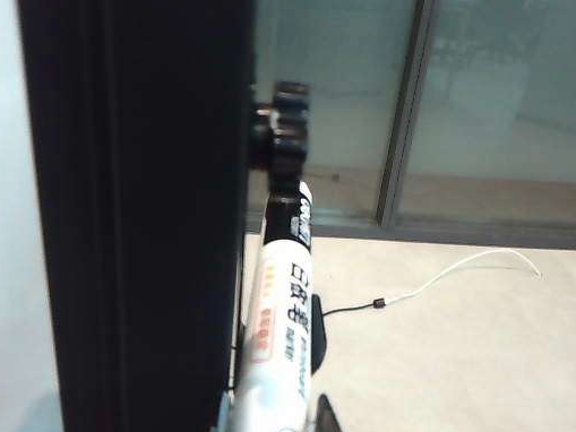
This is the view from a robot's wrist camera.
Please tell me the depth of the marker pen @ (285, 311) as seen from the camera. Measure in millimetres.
about 120 mm
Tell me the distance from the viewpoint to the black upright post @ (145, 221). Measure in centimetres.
about 8.5 cm
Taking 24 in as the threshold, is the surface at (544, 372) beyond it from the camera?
yes
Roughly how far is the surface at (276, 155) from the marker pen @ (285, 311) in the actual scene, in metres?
about 0.043 m
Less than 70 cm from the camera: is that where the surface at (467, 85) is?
no
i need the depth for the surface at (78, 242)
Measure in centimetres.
about 9.3 cm
